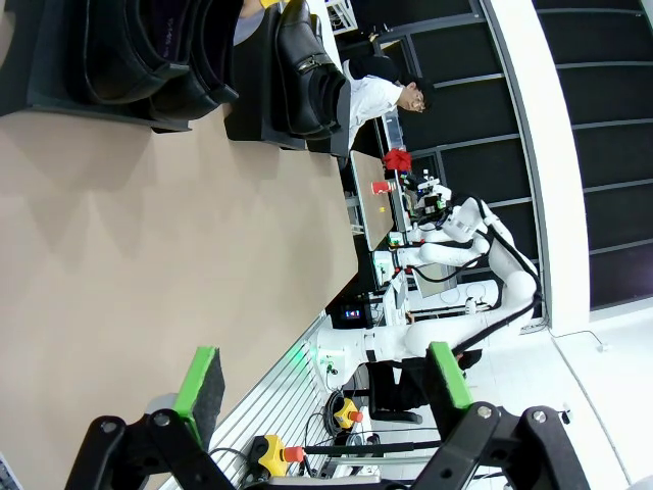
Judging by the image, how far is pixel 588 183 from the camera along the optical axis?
3.71m

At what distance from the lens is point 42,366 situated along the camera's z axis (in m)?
0.23

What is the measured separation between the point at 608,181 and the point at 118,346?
504.0cm

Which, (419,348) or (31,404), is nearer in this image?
(31,404)

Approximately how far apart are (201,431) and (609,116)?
16.820ft

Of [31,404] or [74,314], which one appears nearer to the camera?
[31,404]

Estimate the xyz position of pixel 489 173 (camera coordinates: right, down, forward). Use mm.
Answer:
(2070, -982, 4319)

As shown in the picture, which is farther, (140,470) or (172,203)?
(172,203)

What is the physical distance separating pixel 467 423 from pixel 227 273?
0.48 metres

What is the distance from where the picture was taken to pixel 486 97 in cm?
411.0

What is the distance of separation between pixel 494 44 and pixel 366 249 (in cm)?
370.1

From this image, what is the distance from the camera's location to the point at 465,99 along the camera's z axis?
13.834 feet

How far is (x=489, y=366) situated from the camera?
3797 millimetres

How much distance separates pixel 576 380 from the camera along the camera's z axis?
2.96m

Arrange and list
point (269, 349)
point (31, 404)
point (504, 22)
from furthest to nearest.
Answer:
point (504, 22)
point (269, 349)
point (31, 404)

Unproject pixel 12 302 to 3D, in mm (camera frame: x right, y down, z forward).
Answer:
(-249, 42, 217)

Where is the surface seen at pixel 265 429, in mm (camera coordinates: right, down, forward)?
(-142, 423, 800)

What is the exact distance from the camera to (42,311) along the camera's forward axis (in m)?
0.24

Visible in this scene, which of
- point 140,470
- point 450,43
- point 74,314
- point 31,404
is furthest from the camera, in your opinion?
point 450,43

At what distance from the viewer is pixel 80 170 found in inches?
11.87

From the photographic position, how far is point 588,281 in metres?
3.83

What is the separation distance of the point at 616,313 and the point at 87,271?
5399 mm

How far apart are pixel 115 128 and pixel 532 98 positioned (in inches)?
182.68
